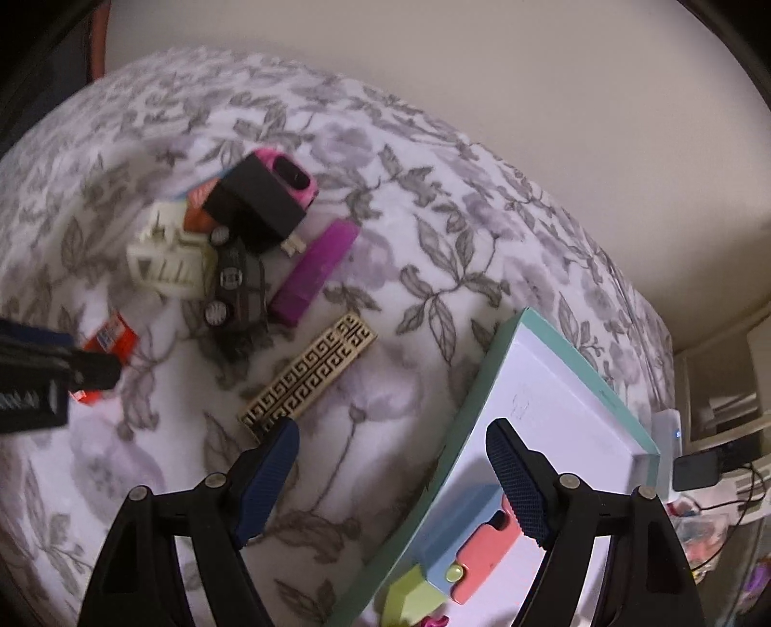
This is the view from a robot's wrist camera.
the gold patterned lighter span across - 2.0 cm
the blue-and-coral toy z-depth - 11.8 cm
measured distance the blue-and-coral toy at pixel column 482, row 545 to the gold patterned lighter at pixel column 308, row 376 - 12.1 cm
